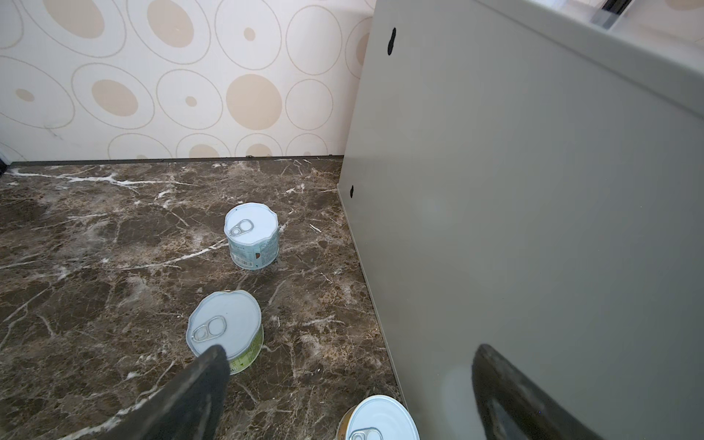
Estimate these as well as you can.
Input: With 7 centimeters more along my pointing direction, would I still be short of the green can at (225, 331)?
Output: Yes.
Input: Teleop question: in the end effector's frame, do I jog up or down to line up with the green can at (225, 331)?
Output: Down.
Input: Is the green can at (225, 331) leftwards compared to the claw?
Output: Yes.
